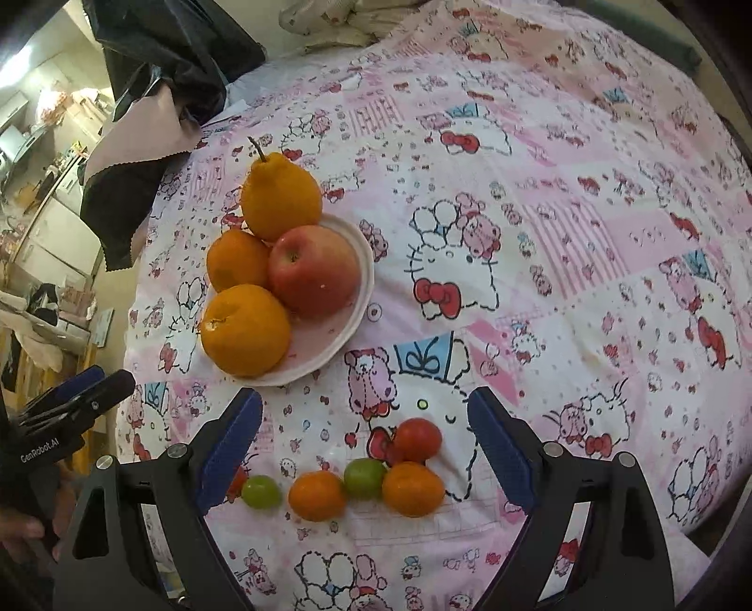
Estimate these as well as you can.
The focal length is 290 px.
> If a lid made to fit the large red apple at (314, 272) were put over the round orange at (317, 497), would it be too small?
No.
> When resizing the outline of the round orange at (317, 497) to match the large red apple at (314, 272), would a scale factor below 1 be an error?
Yes.
